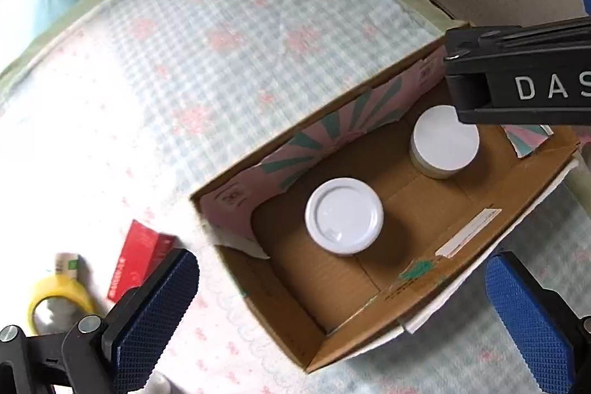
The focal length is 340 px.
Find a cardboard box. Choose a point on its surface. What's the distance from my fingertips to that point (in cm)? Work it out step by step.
Where the fingertips would meet: at (343, 244), depth ≈ 13.1 cm
Cardboard box: at (323, 305), depth ≈ 32.3 cm
Ahead = object depth - fingertip depth = 32.3 - 13.1 = 19.2 cm
Right of the fingertips ≈ -2.1 cm
Down from the fingertips ≈ 11.7 cm
Straight-line distance = √(ahead² + right² + down²) = √(19.2² + (-2.1)² + 11.7²) = 22.6 cm
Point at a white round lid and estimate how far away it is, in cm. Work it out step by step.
Position in the image: (344, 212)
Opposite edges: (305, 216), (383, 216)
Apparent size = 383 - 305 = 78 px
Physical size ≈ 6.9 cm
Depth = focal length × physical size / apparent size = 340 × 6.9 / 78 = 30.1 cm
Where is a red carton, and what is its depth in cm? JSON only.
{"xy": [144, 247], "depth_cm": 31.1}
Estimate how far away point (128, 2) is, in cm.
46.1
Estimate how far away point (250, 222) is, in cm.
34.6
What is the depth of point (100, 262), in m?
0.337
